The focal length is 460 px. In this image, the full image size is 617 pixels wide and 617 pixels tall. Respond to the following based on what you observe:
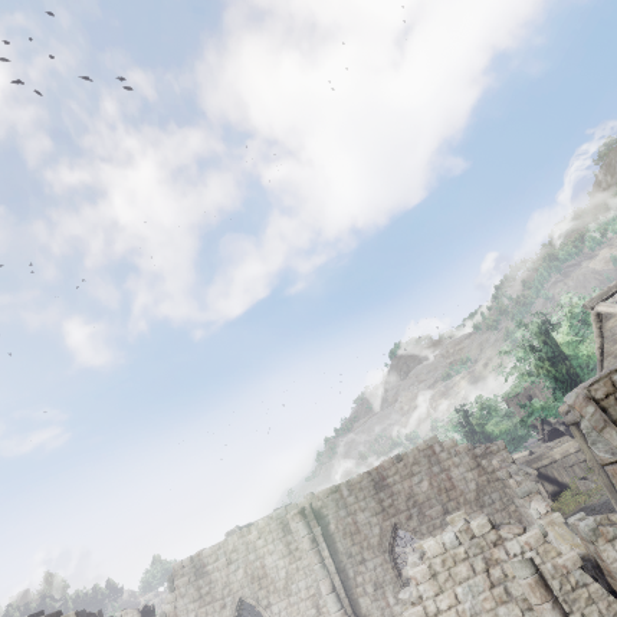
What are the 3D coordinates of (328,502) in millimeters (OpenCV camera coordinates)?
(978, 9696, 22291)

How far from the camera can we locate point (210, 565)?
2226 centimetres

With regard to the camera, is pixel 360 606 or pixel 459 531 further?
pixel 360 606

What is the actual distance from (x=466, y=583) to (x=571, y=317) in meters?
23.5

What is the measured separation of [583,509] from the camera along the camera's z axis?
26363 mm

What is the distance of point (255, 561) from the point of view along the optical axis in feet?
72.1

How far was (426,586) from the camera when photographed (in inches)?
478

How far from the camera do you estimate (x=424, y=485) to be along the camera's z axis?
71.3 feet

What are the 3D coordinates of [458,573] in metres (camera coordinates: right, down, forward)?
(4.02, 7.17, 12.11)

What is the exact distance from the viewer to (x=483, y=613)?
1168 cm

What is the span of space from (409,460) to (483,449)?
3.52m

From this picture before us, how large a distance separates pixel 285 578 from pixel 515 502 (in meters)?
11.2

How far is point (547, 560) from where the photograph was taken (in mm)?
11868

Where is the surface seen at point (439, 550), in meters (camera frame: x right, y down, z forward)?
(3.56, 6.65, 12.30)

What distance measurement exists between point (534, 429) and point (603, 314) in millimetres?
32694

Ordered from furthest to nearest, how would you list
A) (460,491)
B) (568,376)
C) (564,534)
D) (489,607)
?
(568,376) → (460,491) → (564,534) → (489,607)

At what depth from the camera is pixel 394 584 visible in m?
20.5

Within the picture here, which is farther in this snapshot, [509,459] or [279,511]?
[279,511]

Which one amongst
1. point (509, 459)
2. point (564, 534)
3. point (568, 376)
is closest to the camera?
point (564, 534)

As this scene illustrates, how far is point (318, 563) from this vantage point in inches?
825

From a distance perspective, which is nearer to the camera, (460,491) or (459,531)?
(459,531)

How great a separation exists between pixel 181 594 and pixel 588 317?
94.1ft

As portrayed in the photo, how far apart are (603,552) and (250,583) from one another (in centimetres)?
1618
